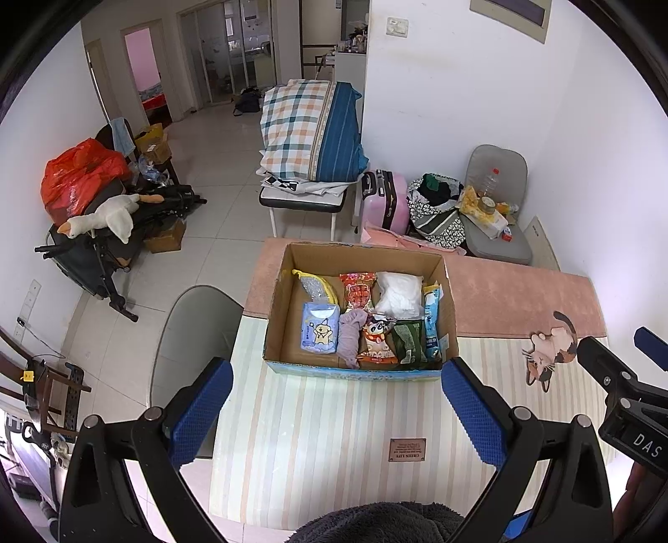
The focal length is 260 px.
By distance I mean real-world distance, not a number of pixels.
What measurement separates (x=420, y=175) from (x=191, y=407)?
1.443 metres

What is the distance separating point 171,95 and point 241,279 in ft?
13.071

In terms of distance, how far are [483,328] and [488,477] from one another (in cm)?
35.9

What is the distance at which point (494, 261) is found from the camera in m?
0.651

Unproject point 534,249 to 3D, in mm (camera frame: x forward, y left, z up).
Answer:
(1045, -1050, 180)

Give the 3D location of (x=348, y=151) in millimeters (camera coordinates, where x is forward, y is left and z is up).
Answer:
(1097, -62, 625)

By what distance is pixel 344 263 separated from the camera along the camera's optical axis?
0.565 meters

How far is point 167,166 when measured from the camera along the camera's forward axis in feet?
5.178

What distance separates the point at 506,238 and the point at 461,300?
803 mm

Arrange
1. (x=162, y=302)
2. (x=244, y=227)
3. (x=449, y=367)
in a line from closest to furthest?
1. (x=449, y=367)
2. (x=162, y=302)
3. (x=244, y=227)

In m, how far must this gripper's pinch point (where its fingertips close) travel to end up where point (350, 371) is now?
0.291

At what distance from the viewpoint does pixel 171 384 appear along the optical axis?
379 mm

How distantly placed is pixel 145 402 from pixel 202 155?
8.120 feet

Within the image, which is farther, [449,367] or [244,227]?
[244,227]

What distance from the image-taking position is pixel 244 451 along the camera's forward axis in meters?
0.399

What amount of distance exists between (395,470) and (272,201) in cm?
120.5

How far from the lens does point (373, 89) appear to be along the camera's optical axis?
2.966 ft

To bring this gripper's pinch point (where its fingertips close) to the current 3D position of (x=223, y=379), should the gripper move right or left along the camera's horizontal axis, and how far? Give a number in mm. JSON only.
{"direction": "left", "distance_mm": 49}

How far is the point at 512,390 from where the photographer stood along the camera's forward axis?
1.499 ft

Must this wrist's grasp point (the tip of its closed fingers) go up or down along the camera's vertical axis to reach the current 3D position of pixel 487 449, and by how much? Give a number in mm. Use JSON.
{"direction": "down", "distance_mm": 23}

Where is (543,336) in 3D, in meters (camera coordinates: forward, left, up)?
(0.527, -0.578, -0.146)

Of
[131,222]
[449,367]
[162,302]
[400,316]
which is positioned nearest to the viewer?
[449,367]

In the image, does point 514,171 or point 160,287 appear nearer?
point 514,171

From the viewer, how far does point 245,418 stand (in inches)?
17.18

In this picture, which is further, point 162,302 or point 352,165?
point 162,302

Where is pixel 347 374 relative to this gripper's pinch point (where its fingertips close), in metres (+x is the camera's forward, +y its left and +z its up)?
(0.287, -0.020, -0.119)

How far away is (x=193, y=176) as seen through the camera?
2067 mm
